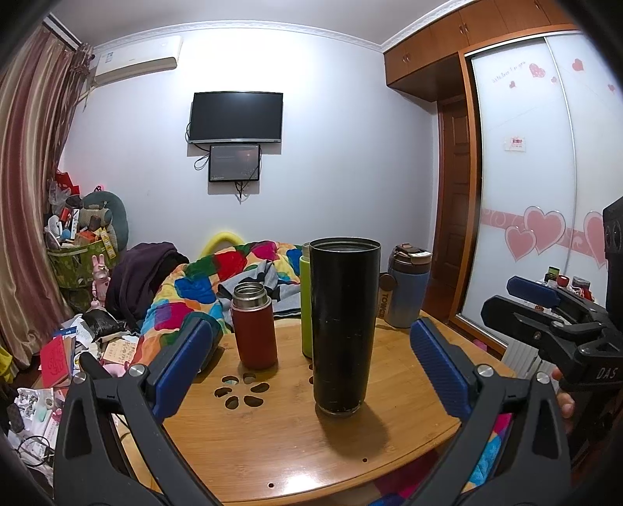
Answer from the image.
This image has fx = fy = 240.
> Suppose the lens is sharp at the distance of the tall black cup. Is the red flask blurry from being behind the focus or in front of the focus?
behind the focus
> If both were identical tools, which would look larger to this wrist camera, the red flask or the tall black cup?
the tall black cup
